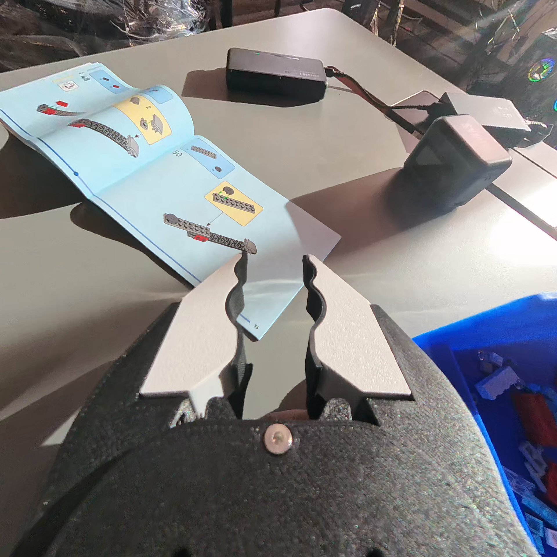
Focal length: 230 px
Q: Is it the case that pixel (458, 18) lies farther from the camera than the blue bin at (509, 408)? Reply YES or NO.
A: YES.
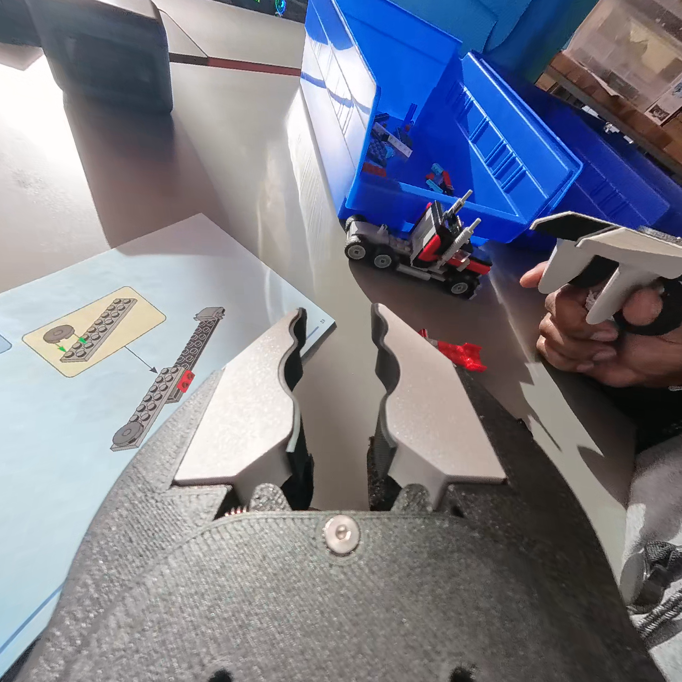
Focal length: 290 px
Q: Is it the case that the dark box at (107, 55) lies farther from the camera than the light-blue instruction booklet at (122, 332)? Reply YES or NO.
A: YES.
